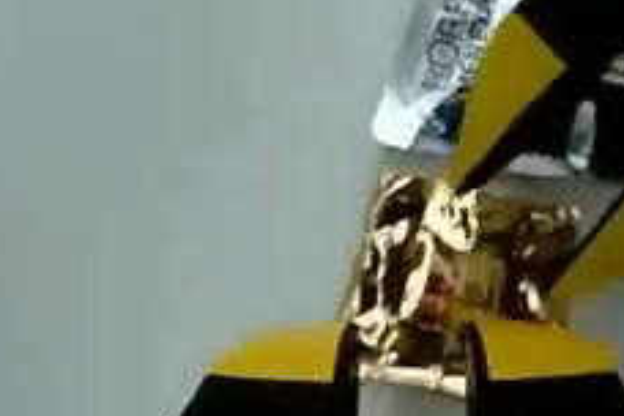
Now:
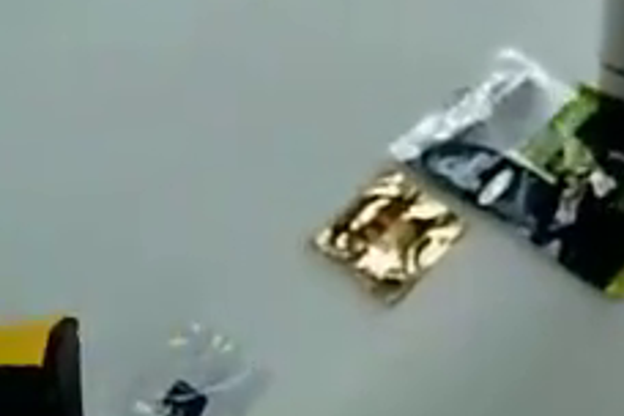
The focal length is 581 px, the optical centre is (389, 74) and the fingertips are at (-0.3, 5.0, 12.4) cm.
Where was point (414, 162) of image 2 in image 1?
[423, 139]
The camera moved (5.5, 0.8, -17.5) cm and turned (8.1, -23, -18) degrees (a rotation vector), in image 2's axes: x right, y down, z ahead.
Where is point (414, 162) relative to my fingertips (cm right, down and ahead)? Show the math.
In image 1: (423, 139)
Lens distortion: small
Corrected for the turn = (423, 139) rotated by (-8.1, 23, 18) degrees = (637, 284)
Disparity in x = 637 - 414 = 223 px
Pixels from centre = 637 - 389 = 248 px
Depth = (focal length * move right - pixels from centre * move ahead) / disparity = (581 * 5.5 - 248 * (-17.5)) / 223 = (3195.5 - (-4340)) / 223 = 7535.5 / 223 = 33.8 cm
Right of the camera = (x - centre x) * depth / focal length = (414 - 389) * 33.8 / 581 = 1.5 cm
Down from the camera = (y - centre y) * depth / focal length = (162 - 74) * 33.8 / 581 = 5.1 cm
Offset = (right, down, depth) - fingertips = (1.5, 5.1, 33.8) - (-0.3, 5.0, 12.4) = (1.8, 0.1, 21.4) cm
Would the fingertips close on that exact spot? no
